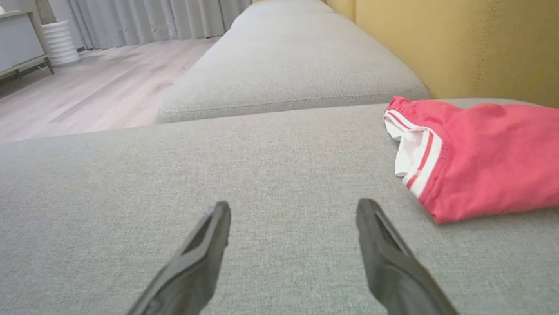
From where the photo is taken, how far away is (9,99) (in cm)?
223.3

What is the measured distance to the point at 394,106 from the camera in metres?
0.36

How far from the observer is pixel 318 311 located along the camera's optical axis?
0.549 feet

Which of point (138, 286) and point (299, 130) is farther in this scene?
point (299, 130)

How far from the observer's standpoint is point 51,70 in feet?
9.07

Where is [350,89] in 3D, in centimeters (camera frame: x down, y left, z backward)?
(-12.6, -13.4, -60.1)

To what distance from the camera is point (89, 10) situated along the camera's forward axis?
3.54 metres

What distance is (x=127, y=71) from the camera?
8.420 feet

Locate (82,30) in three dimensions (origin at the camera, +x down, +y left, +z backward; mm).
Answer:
(-1398, 2165, -3627)

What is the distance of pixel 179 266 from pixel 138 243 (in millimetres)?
164

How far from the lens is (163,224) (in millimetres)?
236

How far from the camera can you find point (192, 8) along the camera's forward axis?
3529 millimetres

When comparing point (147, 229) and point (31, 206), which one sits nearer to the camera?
point (147, 229)

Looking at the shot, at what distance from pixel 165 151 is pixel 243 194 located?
133 mm

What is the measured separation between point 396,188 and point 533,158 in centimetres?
10.6

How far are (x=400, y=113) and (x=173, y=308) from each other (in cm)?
32.9

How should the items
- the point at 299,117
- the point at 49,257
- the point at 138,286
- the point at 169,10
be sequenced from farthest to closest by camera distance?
the point at 169,10, the point at 299,117, the point at 49,257, the point at 138,286
